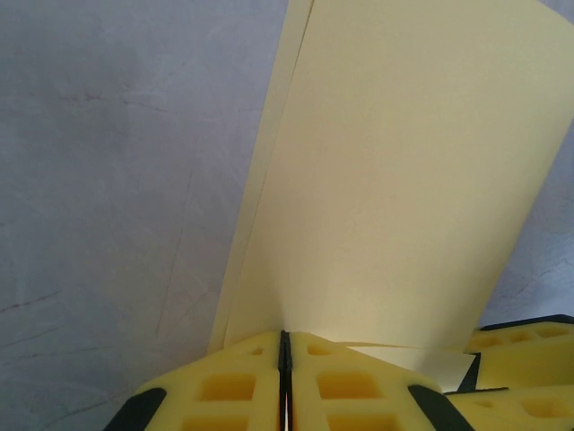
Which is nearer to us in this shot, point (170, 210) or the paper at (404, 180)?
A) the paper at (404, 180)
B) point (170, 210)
B
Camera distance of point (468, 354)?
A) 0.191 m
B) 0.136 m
B
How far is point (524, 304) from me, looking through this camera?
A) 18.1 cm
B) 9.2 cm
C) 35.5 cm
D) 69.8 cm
A
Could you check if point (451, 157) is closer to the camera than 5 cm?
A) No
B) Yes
A
